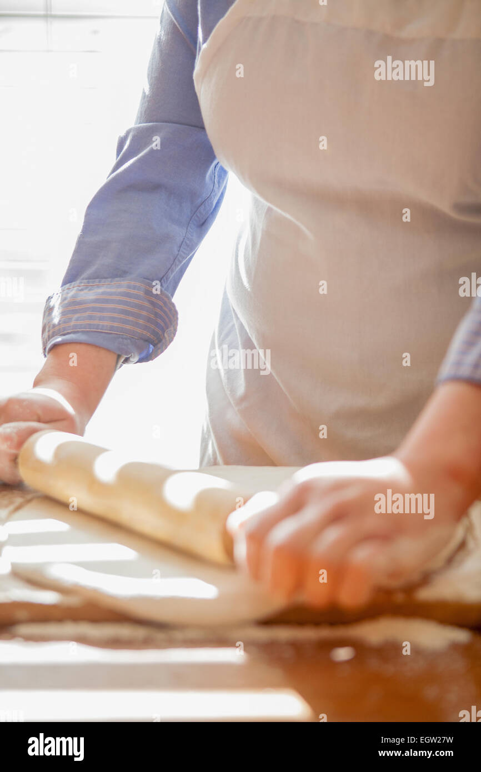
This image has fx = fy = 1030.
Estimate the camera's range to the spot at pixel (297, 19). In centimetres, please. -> Around 99.1 centimeters
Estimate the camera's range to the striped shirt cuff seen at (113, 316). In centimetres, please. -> Around 107.6 centimeters
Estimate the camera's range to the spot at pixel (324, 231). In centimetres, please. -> Around 98.8 centimeters
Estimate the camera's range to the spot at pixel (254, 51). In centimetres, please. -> Around 100.0 centimeters
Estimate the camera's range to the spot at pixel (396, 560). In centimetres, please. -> Around 65.2 centimeters
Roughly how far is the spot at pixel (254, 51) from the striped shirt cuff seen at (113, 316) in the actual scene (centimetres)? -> Around 30.2 centimeters
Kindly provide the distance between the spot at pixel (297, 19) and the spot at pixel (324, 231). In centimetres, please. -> Around 20.6 centimeters
